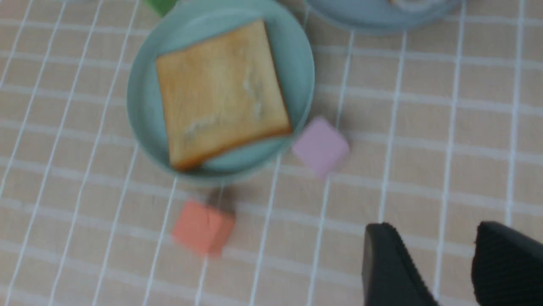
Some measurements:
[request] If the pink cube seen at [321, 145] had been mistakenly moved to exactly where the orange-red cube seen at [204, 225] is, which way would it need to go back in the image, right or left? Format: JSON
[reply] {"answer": "right"}
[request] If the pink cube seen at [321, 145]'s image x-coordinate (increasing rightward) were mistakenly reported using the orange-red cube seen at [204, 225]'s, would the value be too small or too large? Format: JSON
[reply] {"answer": "too small"}
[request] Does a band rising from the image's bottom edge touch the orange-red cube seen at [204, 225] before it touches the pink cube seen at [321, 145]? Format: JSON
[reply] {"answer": "yes"}
